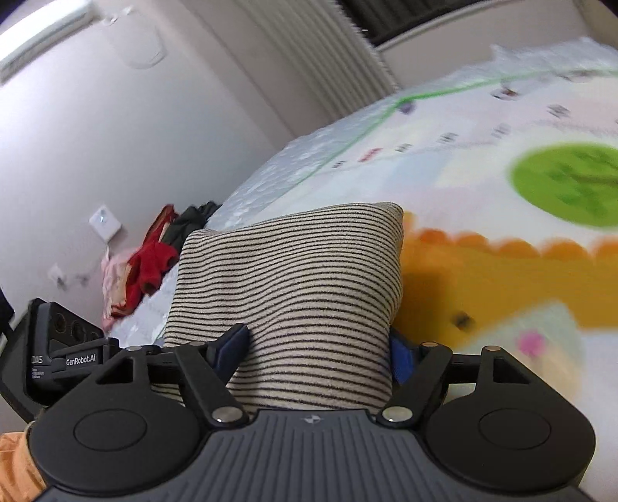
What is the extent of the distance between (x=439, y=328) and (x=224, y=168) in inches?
66.83

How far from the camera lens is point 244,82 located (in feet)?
5.503

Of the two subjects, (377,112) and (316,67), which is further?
(316,67)

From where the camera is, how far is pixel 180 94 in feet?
4.690

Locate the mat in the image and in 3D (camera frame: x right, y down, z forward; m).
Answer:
(502, 270), at (0.133, 0.005, 0.173)

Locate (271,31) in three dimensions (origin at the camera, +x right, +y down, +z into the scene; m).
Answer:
(-0.328, -1.814, 1.697)

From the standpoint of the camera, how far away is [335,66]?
1730 mm

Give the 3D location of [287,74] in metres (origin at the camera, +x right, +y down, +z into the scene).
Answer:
(-0.200, -1.473, 1.891)

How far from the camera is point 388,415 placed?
0.188 feet

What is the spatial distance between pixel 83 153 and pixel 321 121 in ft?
5.580

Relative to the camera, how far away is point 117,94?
1191 millimetres

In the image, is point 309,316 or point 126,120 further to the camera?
point 126,120

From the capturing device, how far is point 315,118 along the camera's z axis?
2035 mm

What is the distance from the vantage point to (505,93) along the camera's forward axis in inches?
14.63

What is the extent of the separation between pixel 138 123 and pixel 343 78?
141.6cm

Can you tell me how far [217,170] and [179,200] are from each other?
304mm

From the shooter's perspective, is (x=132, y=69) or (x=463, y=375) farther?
(x=132, y=69)

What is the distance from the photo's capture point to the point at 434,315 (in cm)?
19.0
